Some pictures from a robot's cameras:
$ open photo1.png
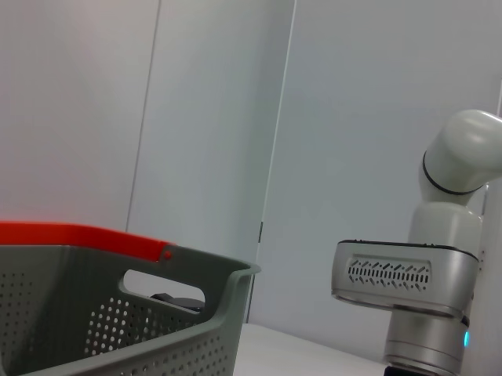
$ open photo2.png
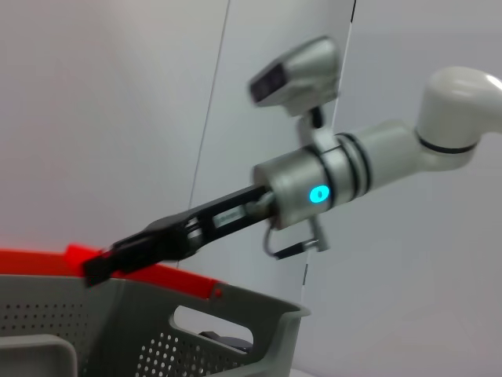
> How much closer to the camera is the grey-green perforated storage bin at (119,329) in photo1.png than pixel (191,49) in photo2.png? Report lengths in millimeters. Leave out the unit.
122
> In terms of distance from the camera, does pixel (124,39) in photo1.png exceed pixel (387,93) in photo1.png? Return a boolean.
false
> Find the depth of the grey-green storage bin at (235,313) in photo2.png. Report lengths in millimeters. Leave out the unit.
505
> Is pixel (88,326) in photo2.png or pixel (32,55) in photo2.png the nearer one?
pixel (32,55) in photo2.png
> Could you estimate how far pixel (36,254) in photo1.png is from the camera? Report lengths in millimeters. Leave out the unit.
513
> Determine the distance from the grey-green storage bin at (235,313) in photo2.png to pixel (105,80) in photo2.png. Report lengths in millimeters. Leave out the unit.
292
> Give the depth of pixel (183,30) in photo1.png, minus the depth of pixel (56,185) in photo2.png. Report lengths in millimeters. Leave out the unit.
188
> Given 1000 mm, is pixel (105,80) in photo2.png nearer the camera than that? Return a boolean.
true
